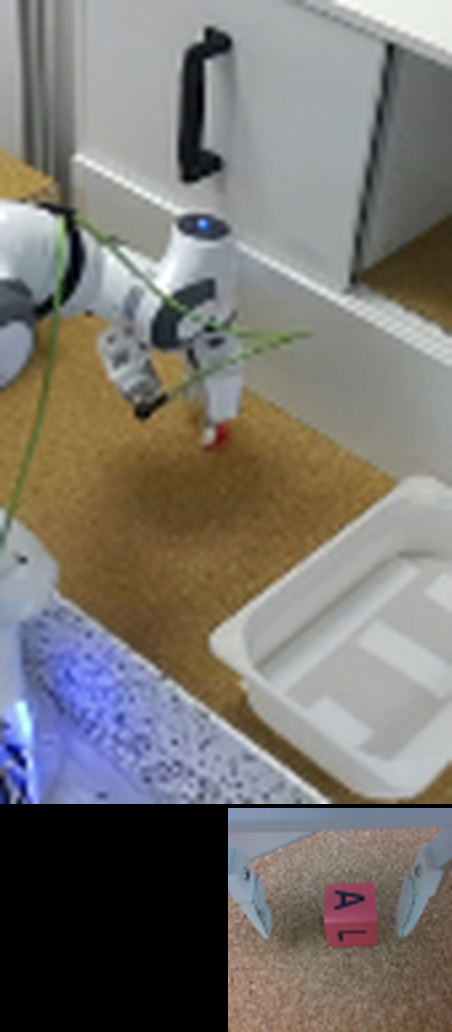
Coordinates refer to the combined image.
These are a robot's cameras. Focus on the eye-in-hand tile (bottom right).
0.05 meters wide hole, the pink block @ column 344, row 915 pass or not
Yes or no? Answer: yes
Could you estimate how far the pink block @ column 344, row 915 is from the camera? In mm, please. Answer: approximately 183 millimeters
